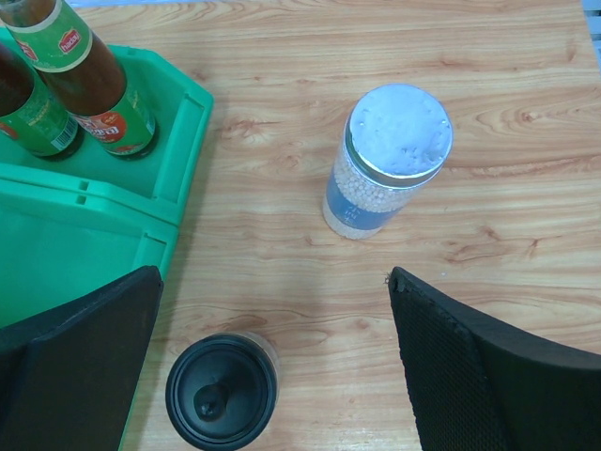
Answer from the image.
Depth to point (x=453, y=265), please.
35.5 cm

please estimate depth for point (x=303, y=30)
40.7 cm

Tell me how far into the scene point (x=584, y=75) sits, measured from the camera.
40.5 cm

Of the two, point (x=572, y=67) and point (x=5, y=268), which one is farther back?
Point (x=572, y=67)

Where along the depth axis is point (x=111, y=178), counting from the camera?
36.0 cm

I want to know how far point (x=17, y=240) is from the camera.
34.5 cm

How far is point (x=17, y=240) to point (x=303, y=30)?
33.5 cm

